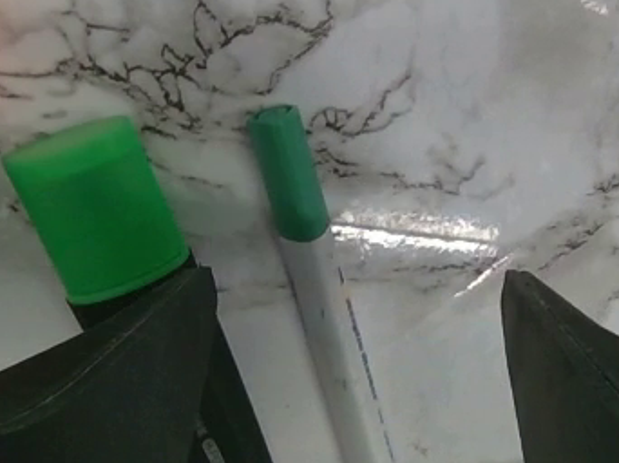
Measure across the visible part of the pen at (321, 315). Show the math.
Real span ≈ 1.3 cm
Edge pixels: (303, 321), (352, 308)
Span in the image = √((352 - 303)² + (321 - 308)²) = 51 px
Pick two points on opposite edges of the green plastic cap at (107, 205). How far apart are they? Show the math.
Real span ≈ 2.4 cm
Edge pixels: (41, 235), (156, 183)
Span in the image = √((156 - 41)² + (235 - 183)²) = 126 px
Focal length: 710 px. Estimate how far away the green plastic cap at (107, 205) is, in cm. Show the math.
Depth = focal length · real span / span in the image = 710 · 2.4 / 126 = 13.5 cm
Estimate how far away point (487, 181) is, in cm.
19.1
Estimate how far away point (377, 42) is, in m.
0.168
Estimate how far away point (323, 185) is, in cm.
17.4
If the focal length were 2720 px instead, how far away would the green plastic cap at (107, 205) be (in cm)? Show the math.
Depth = focal length · real span / span in the image = 2720 · 2.4 / 126 = 51.8 cm
